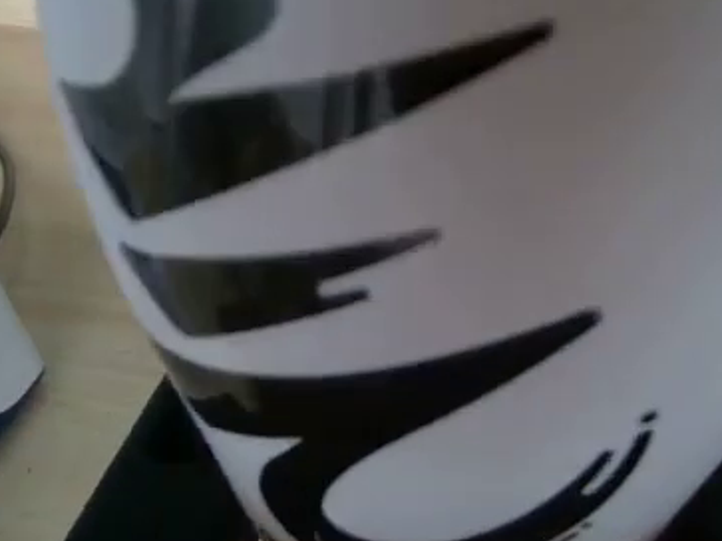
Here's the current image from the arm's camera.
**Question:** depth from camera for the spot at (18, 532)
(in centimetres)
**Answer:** 18.1 cm

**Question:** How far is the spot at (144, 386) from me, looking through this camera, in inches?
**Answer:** 8.8 in

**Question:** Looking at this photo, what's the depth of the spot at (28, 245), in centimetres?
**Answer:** 28.3 cm

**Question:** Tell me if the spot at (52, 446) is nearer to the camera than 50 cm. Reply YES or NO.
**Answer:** YES

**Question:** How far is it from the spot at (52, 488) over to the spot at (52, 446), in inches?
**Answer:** 0.6 in

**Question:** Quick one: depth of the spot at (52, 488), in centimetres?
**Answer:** 19.2 cm

